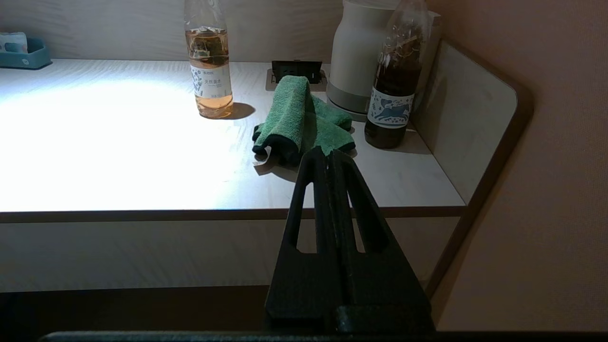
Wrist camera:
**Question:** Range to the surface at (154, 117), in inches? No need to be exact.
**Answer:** It's 21in away.

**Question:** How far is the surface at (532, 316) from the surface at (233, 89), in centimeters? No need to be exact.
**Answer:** 60cm or so.

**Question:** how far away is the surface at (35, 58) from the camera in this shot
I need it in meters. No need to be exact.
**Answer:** The depth is 0.68m.

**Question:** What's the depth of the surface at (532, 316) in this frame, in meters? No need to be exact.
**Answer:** It's 0.32m away.

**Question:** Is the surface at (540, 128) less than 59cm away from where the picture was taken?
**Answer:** yep

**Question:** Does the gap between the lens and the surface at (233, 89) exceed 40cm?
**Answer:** yep

